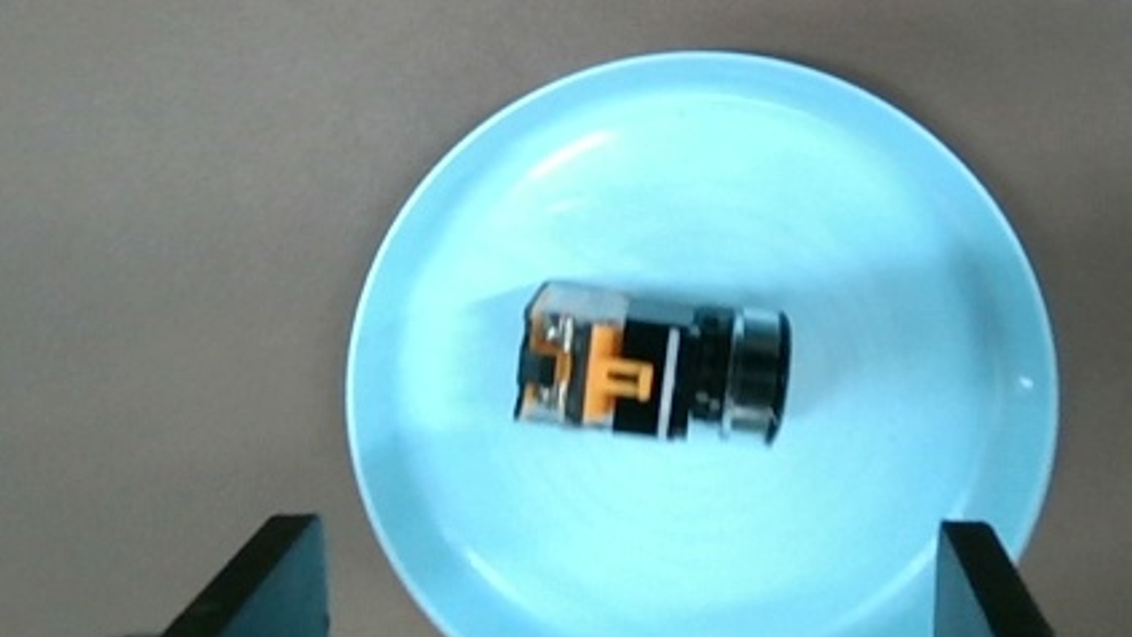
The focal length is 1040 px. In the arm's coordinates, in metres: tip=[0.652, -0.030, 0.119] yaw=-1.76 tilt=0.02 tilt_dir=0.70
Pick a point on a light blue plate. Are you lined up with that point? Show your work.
Light blue plate: pixel (702, 590)
Where the gripper would land: (661, 417)
Gap right in the picture ≈ 0.008 m
Gap up in the picture ≈ -0.059 m
Picture right, in the arm's axes = (cos(yaw), sin(yaw)) = (cos(-1.76), sin(-1.76)) = (-0.188, -0.982)
Picture up, in the arm's axes = (-sin(yaw), cos(yaw)) = (0.982, -0.188)
Move = gap right × picture right + gap up × picture up = 0.008 × (-0.188, -0.982) + (-0.059) × (0.982, -0.188) = (-0.059, 0.003) m
New position = tip + move = (0.652, -0.030) + (-0.059, 0.003) = (0.593, -0.027) m
Distance to move = √((-0.059)² + 0.003²) = 0.059 m
Lined up (within 0.02 m)? 0.059 ≥ 0.02, so no
